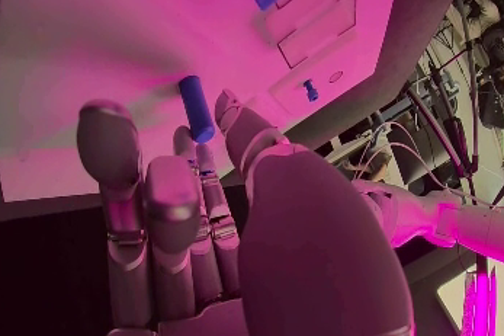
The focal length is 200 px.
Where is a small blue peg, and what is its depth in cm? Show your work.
Location: (198, 108)
Edges: (187, 76), (205, 143)
Size in pixels = √((205 - 187)² + (143 - 76)²) = 69 px
Actual size ≈ 4.5 cm
Depth = focal length × actual size / size in pixels = 200 × 4.5 / 69 = 13.0 cm
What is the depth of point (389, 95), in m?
0.513
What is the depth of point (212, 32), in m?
0.118
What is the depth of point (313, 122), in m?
0.417
